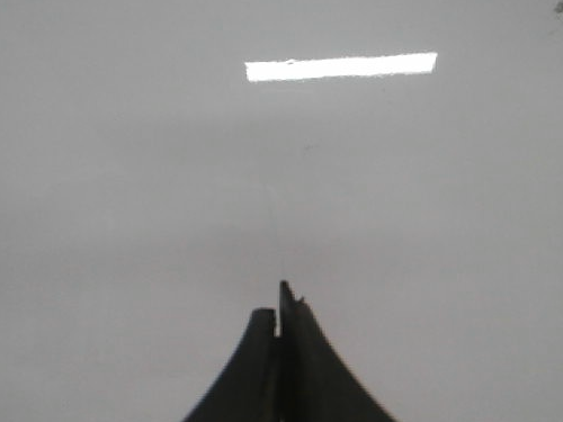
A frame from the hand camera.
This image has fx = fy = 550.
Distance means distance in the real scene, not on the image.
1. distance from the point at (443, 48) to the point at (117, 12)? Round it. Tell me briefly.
My estimate is 7 in.
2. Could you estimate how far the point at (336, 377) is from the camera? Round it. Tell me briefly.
It's roughly 3 in from the lens.
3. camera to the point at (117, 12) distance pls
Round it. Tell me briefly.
I'd estimate 13 in.
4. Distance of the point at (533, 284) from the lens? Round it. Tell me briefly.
Approximately 13 in.
